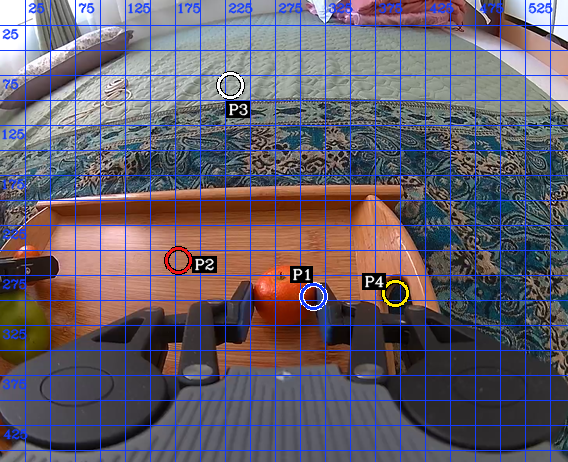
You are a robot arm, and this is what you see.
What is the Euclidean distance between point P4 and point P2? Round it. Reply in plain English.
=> Somewhere around 15cm.
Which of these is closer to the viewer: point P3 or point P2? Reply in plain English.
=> The closer one is point P2.
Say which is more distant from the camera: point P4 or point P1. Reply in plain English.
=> Point P4 is further.
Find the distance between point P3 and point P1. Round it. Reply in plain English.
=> My estimate is 44cm.
